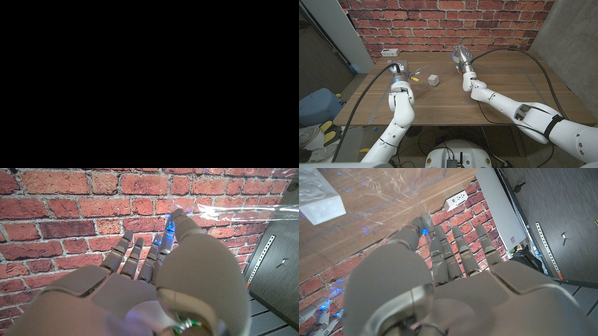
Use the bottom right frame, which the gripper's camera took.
The distance from the camera to the surface at 476,217 is 741 mm.
The photo places the surface at 426,203 at a depth of 512 mm.
The nearer to the camera, of the surface at 377,183 and the surface at 548,219, is the surface at 377,183.
